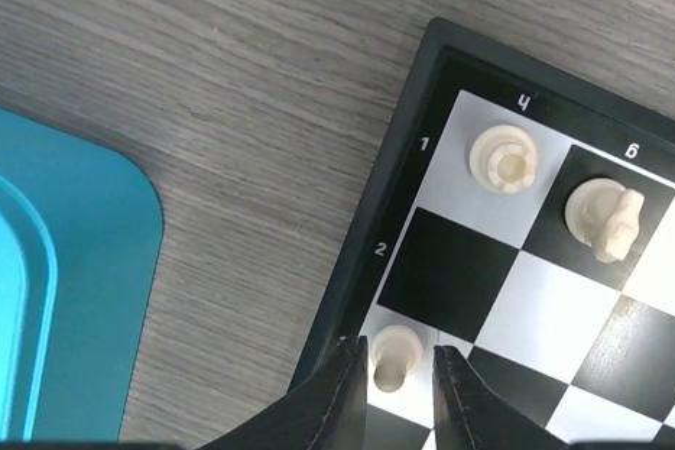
(1) Is the part of the board at (642, 347) lost if only the left half of the frame is kept?
Solution: yes
(2) To slide the blue bin at (51, 217) to the nearest side edge of the photo, which way should it move, left or right?
Solution: left
